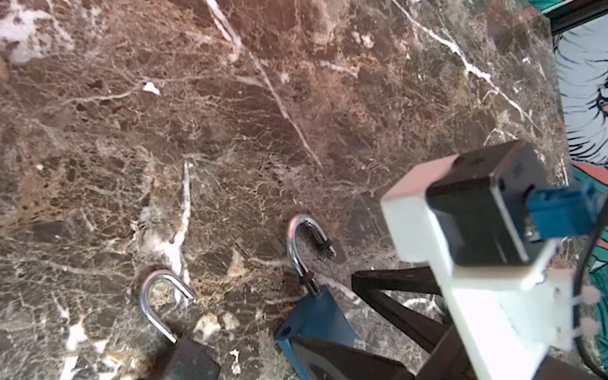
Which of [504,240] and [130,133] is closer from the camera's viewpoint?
[504,240]

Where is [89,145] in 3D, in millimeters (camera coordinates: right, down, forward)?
(-103, -20, 197)

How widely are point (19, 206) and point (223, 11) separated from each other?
0.535 feet

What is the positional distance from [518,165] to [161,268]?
160 mm

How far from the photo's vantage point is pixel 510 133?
54.2cm

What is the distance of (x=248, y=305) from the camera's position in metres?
0.245

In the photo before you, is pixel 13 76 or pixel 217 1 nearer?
pixel 13 76

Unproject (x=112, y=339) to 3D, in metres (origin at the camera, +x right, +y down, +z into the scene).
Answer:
(-0.089, 0.064, 0.188)

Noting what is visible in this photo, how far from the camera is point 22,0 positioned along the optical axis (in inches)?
7.34

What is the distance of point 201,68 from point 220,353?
15.1 centimetres

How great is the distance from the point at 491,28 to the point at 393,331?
39.0 centimetres

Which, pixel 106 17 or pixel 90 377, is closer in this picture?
pixel 90 377

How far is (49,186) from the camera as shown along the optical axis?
18.1cm

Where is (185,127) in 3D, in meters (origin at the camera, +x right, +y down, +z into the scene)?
(-0.067, -0.032, 0.236)

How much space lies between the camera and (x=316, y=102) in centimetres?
31.5

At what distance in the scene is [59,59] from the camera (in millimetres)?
194

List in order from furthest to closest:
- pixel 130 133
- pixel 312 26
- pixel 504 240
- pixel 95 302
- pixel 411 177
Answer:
pixel 312 26
pixel 130 133
pixel 95 302
pixel 411 177
pixel 504 240

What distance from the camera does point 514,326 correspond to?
0.171 meters

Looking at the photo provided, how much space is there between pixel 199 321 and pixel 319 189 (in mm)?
122

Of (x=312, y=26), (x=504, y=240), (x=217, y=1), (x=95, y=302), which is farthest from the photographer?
(x=312, y=26)

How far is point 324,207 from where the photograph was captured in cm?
30.3

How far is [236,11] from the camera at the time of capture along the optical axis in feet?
0.908

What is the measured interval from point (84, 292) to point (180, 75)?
4.75 inches
